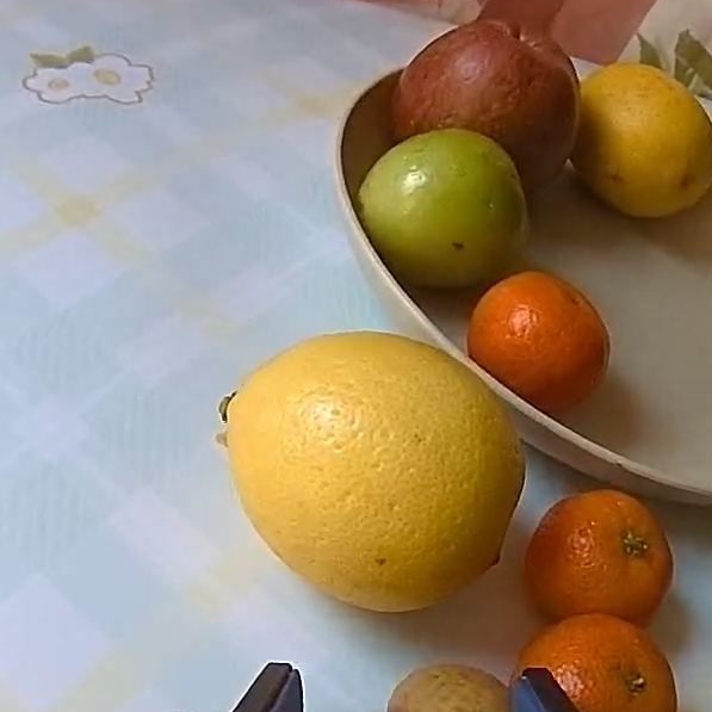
Q1. Is the yellow lemon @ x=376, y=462 less than 2 cm wide from edge to edge? Reply YES or NO.
A1. NO

Q2. right or left: where does the yellow lemon have to go to get to the red apple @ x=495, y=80?
A2. right

Q3. If the red apple stays put, does the yellow lemon need a nudge closer to the camera or farther from the camera to meet it?
A3. farther

Q4. To land on the red apple, should the yellow lemon move up or down on screen?
A4. up

